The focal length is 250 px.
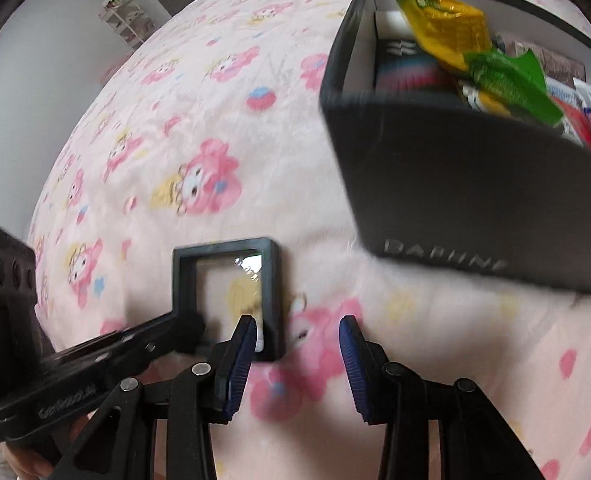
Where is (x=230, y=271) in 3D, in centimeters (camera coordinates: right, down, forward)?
(-4.2, 2.0, 15.8)

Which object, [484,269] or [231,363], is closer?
[231,363]

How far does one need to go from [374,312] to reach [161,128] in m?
0.310

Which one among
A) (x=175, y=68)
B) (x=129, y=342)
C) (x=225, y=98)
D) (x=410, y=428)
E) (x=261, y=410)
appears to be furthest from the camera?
(x=175, y=68)

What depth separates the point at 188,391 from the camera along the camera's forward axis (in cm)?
6.3

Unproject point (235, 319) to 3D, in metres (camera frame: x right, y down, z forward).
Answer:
(-0.038, 0.049, 0.146)

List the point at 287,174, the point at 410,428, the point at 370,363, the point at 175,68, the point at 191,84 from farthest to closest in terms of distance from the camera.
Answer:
the point at 175,68 > the point at 191,84 > the point at 287,174 > the point at 370,363 > the point at 410,428

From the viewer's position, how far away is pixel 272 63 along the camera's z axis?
23.1 cm

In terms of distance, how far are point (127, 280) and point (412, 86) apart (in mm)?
272

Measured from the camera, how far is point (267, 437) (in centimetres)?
11.5

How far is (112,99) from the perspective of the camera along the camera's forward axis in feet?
1.405

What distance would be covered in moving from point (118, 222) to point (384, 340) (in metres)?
0.277

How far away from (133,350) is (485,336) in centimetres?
18.1

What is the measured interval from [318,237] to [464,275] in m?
0.088

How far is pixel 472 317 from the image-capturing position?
10.4 cm

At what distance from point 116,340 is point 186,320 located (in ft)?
0.210

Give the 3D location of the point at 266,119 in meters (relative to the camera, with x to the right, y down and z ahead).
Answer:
(-0.025, -0.105, 0.199)

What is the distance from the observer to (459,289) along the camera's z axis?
0.370ft

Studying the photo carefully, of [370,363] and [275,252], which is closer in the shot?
[370,363]

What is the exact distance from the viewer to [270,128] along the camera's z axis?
0.193 m

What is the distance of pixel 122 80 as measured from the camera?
0.477 meters

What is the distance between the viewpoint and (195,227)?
18.2cm

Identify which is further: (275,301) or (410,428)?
(275,301)
